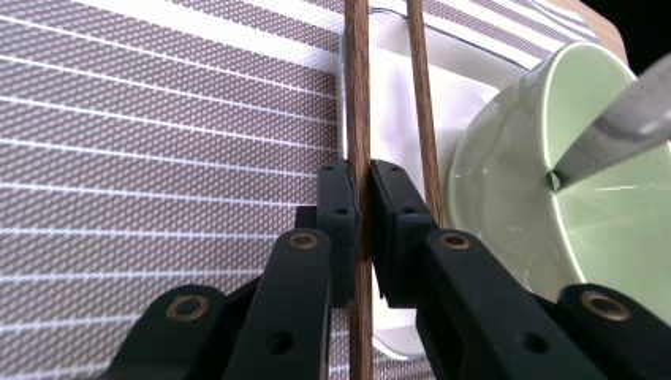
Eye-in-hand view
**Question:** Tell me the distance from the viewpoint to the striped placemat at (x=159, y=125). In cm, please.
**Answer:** 12 cm

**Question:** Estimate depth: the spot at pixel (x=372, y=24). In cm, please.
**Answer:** 16 cm

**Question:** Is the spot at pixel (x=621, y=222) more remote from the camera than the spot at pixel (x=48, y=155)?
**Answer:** yes

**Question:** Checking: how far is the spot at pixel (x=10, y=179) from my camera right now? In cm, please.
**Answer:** 9 cm

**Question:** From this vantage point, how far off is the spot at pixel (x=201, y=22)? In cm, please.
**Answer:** 13 cm

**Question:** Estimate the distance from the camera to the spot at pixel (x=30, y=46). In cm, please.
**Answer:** 10 cm

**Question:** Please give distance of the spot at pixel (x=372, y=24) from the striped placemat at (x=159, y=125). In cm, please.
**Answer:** 10 cm

